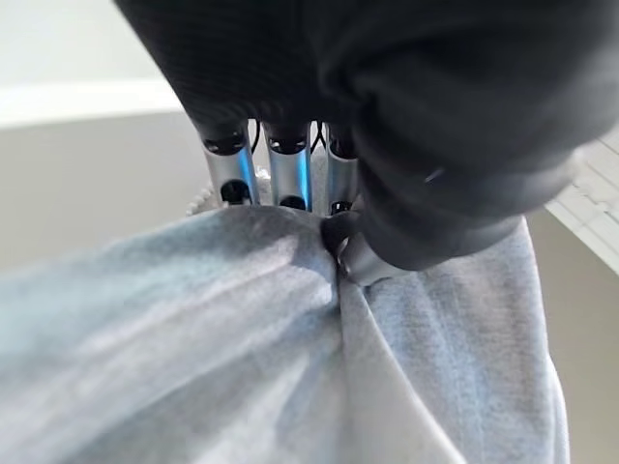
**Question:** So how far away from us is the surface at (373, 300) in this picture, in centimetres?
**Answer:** 11.8cm.

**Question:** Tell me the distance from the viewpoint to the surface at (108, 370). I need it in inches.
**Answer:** 3.7in.

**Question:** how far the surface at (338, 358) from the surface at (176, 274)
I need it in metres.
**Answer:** 0.066m.

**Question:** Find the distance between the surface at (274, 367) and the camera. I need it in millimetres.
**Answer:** 103mm.

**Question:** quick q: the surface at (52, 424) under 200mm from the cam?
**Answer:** Yes.

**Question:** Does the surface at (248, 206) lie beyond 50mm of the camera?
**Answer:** Yes.

